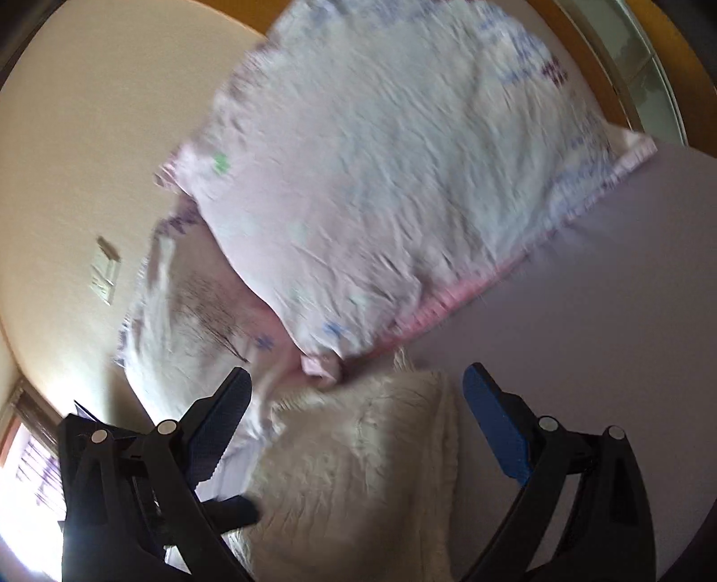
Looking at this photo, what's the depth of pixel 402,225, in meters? Close to 0.189 meters.
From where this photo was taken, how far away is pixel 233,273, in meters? Estimated at 0.319 meters.
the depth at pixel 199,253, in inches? It's roughly 12.6 inches from the lens.
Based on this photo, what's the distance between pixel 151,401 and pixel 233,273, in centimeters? Close to 32.5 centimeters.
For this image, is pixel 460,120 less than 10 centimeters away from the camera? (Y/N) N
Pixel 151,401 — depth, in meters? It's 0.388 meters away.
